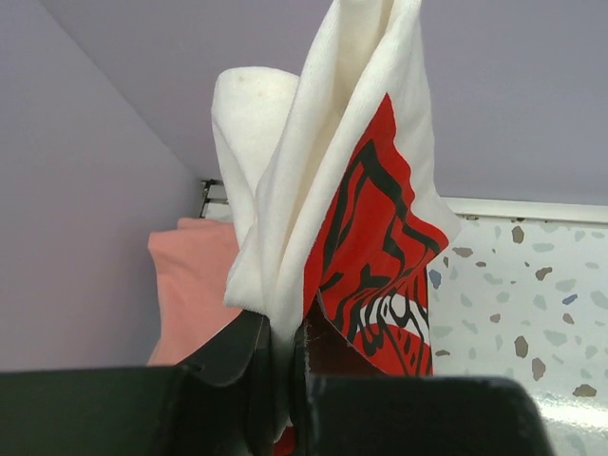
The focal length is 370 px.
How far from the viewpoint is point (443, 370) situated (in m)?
0.367

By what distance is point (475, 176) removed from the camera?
39.8 centimetres

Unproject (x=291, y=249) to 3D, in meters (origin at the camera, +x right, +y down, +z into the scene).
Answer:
(-0.005, 0.005, 0.093)

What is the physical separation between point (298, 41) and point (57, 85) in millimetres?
216

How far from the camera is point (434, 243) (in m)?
0.199

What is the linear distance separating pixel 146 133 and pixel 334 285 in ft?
1.251

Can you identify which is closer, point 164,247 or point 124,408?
point 124,408

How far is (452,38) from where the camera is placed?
0.251 meters

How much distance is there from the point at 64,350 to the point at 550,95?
1.554 feet

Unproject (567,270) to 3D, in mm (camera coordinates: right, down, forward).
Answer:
(265, 40, 378)

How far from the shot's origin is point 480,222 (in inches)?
16.43

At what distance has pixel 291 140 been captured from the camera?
0.303 ft

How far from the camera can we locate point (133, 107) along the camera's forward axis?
1.326 feet

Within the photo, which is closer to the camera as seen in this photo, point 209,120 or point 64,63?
point 64,63

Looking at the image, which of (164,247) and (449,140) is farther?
(164,247)

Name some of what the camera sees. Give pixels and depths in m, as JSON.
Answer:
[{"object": "cloth", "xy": [323, 190], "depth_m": 0.092}]

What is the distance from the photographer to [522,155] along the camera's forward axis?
351 millimetres

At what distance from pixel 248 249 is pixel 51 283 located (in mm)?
311
